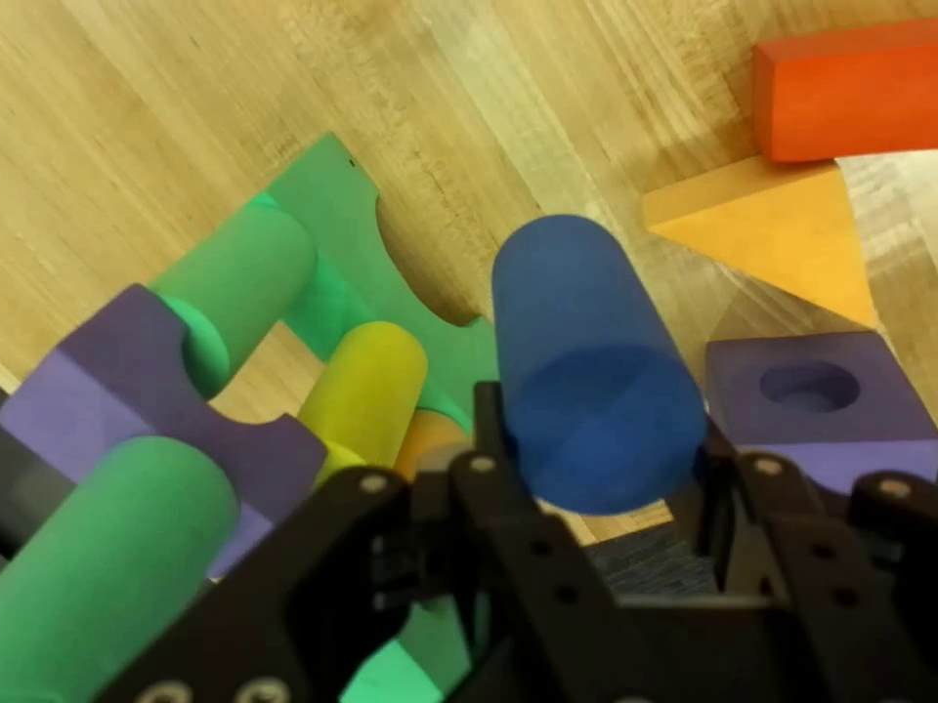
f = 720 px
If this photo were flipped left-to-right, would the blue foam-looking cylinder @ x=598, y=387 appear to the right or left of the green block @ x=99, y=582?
left

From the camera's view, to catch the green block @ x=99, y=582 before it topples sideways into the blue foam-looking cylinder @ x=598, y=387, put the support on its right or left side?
right

